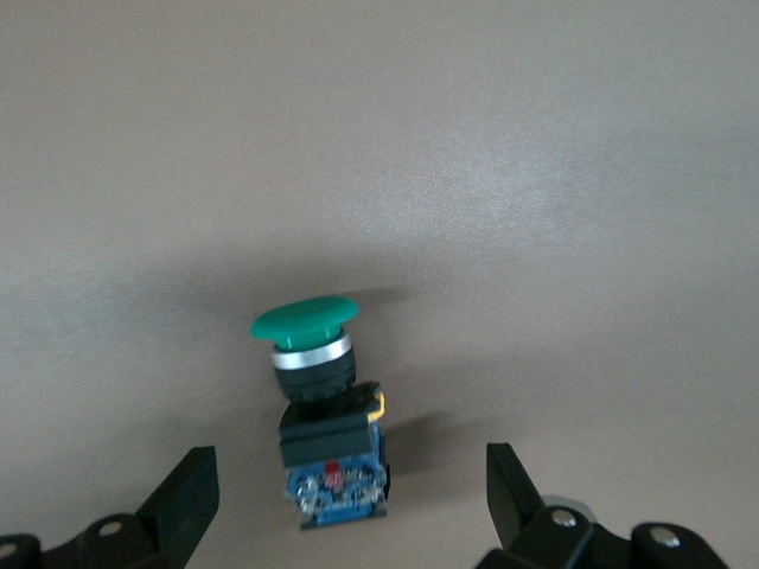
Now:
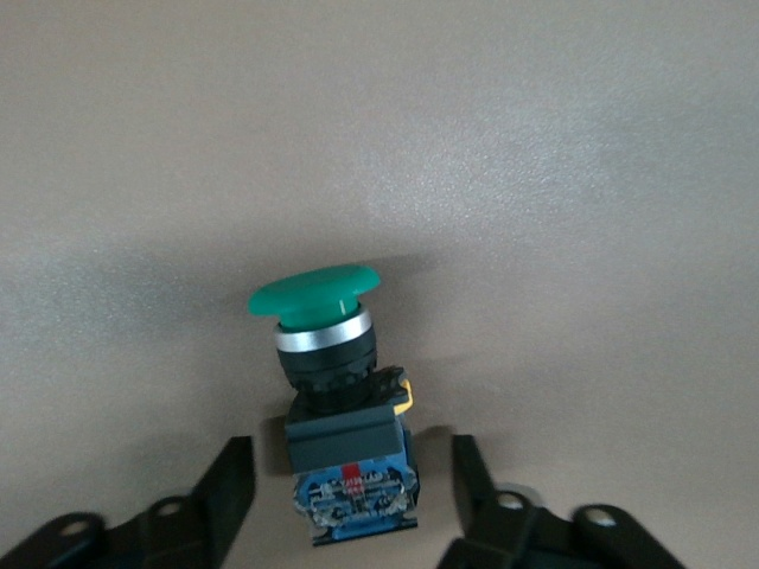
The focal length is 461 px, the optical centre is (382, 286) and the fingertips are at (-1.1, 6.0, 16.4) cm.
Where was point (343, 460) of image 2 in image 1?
[326, 458]
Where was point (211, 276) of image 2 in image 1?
[219, 303]
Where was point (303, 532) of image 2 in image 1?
[293, 517]
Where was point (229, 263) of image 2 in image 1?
[234, 292]
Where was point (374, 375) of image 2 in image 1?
[353, 388]
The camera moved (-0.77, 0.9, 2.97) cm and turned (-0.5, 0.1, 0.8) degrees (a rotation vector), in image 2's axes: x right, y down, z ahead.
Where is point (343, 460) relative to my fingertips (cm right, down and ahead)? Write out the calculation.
In image 1: (326, 458)
Lens distortion: small
With the camera's turn undone = (326, 458) rotated by (0.5, -0.1, -0.8) degrees = (328, 454)
Disparity in x = 328 - 343 = -15 px
Pixels from centre = 328 - 382 = -54 px
Depth = (focal length * move right - pixels from centre * move ahead) / disparity = (461 * (-0.77) - (-54) * 2.97) / (-15) = (-354.97 - (-160.38)) / (-15) = -194.59 / (-15) = 13.0 cm
Right of the camera = (x - centre x) * depth / focal length = (343 - 382) * 13.0 / 461 = -1.1 cm
Down from the camera = (y - centre y) * depth / focal length = (460 - 286) * 13.0 / 461 = 4.9 cm
From the fingertips = (right, down, depth) - fingertips = (-1.1, 4.9, 13.0) - (-1.1, 6.0, 16.4) = (0.0, -1.1, -3.4) cm
If I closed now, would that point be between the fingertips? maybe
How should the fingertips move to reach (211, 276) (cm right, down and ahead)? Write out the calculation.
In image 1: (219, 303)
Lens distortion: small
With the camera's turn undone = (219, 303) rotated by (0.5, -0.1, -0.8) degrees = (218, 301)
Disparity in y = 301 - 276 = 25 px
Pixels from centre = 301 - 286 = 15 px
Depth = (focal length * move down - pixels from centre * move ahead) / disparity = (461 * 0.9 - 15 * 2.97) / 25 = (414.9 - 44.55) / 25 = 370.35 / 25 = 14.8 cm
Right of the camera = (x - centre x) * depth / focal length = (211 - 382) * 14.8 / 461 = -5.5 cm
Down from the camera = (y - centre y) * depth / focal length = (276 - 286) * 14.8 / 461 = -0.3 cm
From the fingertips = (right, down, depth) - fingertips = (-5.5, -0.3, 14.8) - (-1.1, 6.0, 16.4) = (-4.4, -6.3, -1.6) cm
If I closed now, would that point be between the fingertips? no
